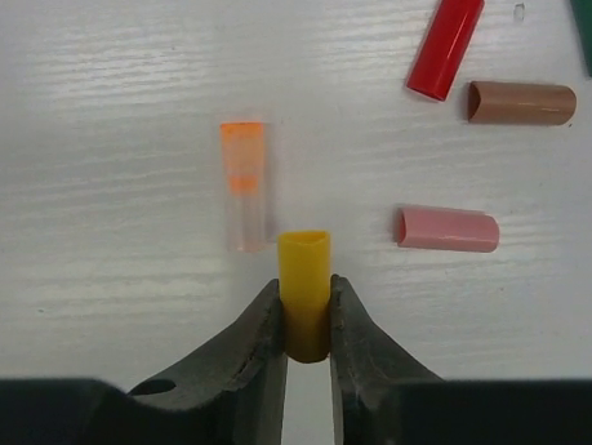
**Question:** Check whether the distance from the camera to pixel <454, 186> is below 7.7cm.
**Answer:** No.

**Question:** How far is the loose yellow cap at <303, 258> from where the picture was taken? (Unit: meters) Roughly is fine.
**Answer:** ~0.12m.

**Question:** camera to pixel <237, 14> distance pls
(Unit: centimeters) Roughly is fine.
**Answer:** ~15cm.

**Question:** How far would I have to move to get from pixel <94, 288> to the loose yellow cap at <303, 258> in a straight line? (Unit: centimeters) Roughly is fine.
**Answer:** ~8cm.

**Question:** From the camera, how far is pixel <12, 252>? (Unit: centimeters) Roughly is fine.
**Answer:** ~16cm.

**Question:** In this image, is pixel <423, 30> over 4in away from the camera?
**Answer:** Yes.

